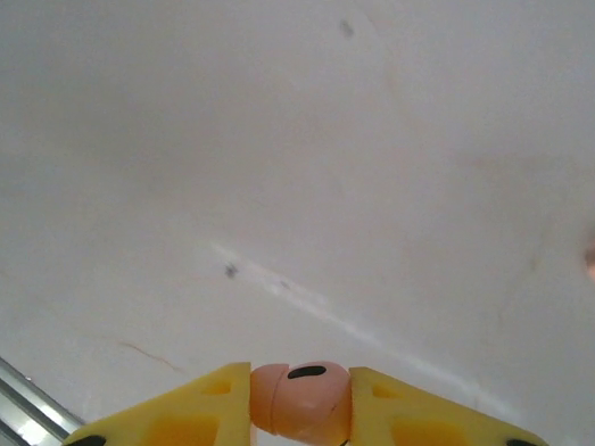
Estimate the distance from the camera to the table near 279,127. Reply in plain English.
By my estimate, the table near 279,127 is 18.6 centimetres from the camera.
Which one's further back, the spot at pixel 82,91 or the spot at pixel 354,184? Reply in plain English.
Given the spot at pixel 82,91 and the spot at pixel 354,184, the farther one from the lens is the spot at pixel 82,91.
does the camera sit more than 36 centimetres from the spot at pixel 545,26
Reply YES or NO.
NO.
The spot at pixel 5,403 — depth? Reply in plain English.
From the lens, the spot at pixel 5,403 is about 28.6 centimetres away.
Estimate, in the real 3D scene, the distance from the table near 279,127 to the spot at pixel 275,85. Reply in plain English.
The table near 279,127 and the spot at pixel 275,85 are 1.7 centimetres apart.
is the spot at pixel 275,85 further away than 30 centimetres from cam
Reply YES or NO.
NO.
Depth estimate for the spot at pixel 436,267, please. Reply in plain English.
The depth of the spot at pixel 436,267 is 16.8 centimetres.
